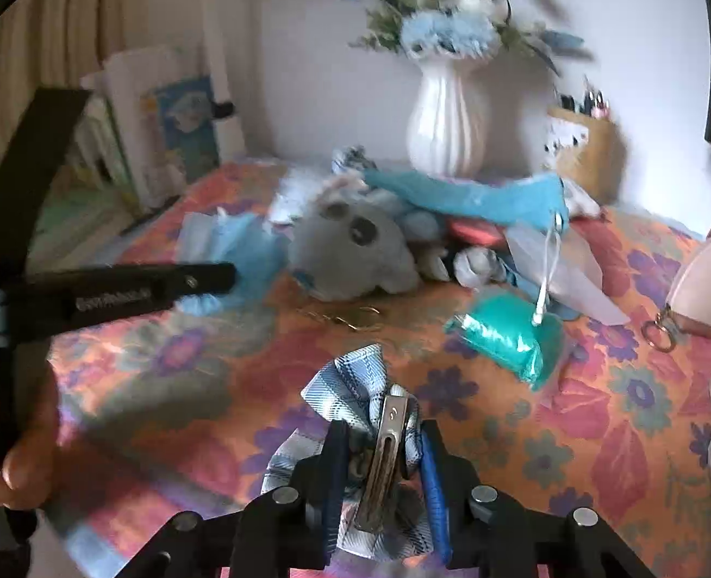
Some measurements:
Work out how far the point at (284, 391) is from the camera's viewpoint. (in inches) About 6.4 inches.
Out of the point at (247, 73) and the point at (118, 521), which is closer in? The point at (118, 521).
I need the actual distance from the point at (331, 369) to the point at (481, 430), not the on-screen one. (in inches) About 2.9 inches.
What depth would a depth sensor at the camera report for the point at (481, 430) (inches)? About 5.2 inches.
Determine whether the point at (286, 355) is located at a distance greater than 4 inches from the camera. Yes.
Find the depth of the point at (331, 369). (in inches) About 5.0 inches.
